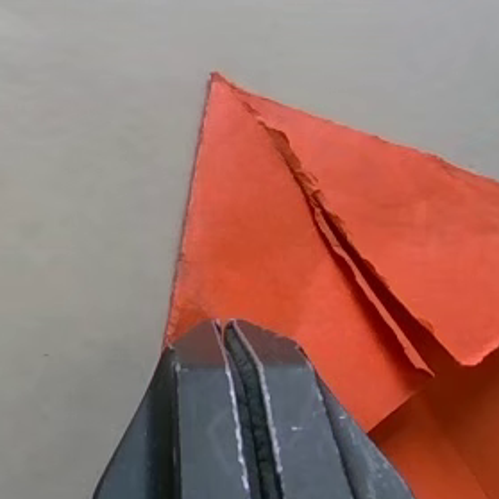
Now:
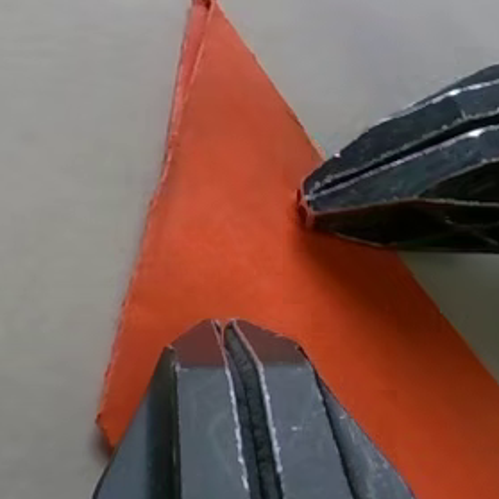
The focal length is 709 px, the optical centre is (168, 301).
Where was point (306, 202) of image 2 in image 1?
moved
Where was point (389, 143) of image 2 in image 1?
moved
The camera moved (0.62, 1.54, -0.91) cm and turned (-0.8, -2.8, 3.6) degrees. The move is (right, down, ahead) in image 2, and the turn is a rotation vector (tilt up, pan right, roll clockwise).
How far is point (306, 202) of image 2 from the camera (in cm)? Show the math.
Same point in image 1: it moved, so can't triangulate
Depth by eye: about 12.8 cm
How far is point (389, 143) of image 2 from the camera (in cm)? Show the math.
Same point in image 1: it moved, so can't triangulate
Depth by eye: about 12.5 cm
